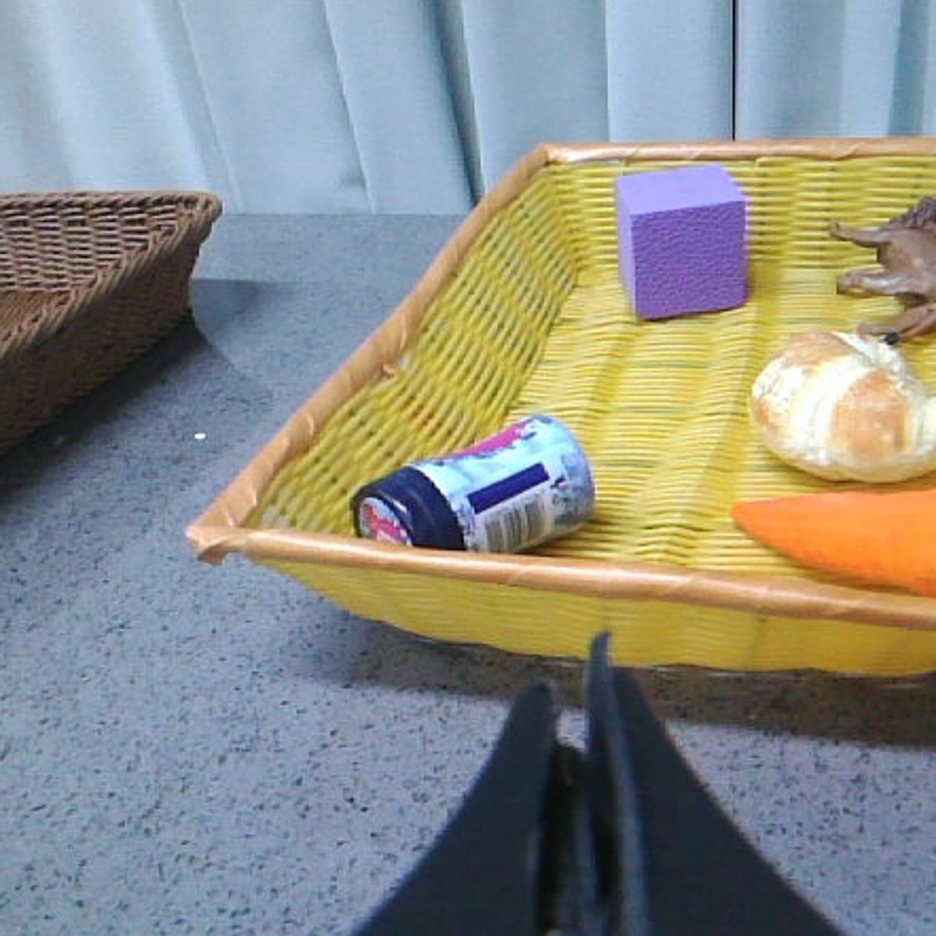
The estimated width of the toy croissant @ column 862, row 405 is 7.6 cm.
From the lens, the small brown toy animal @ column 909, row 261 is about 52.8 cm away.
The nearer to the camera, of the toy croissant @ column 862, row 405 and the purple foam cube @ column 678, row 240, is the toy croissant.
